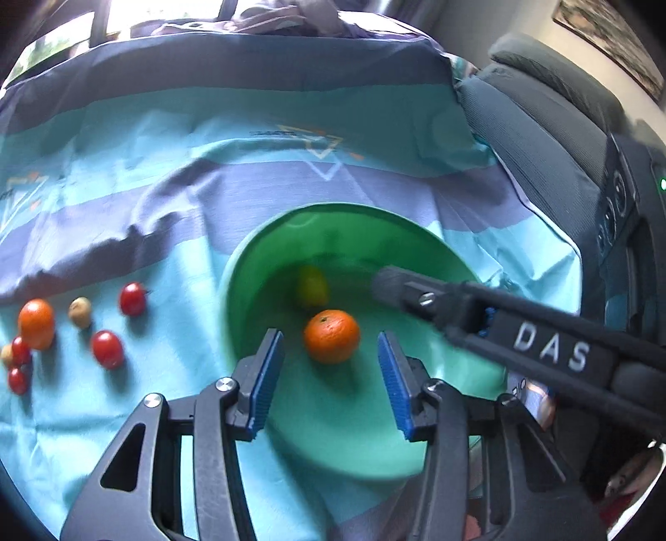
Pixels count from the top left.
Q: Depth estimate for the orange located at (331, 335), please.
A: 17.7 cm from the camera.
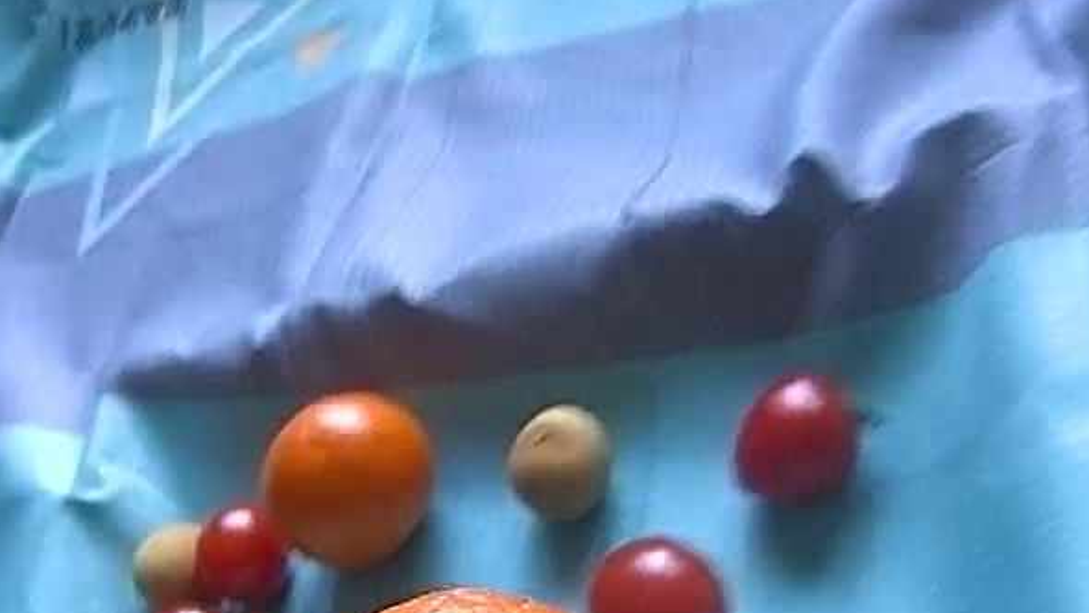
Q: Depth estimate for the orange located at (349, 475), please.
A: 28.4 cm from the camera.
